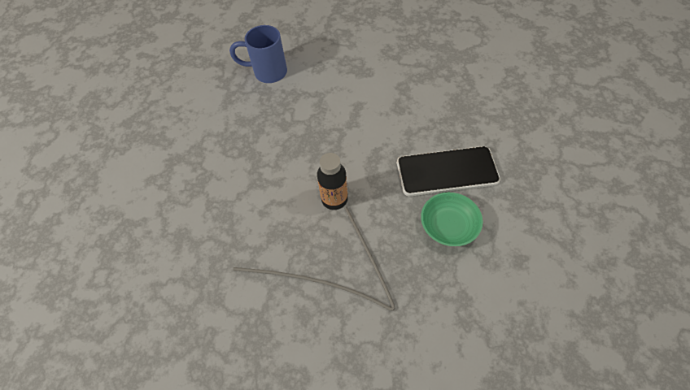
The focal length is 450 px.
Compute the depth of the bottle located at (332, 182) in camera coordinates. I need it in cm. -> I'd say 66.8 cm.
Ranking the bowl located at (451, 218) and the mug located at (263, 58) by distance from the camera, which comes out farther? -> The mug is further away.
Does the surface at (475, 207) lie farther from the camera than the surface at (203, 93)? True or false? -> False
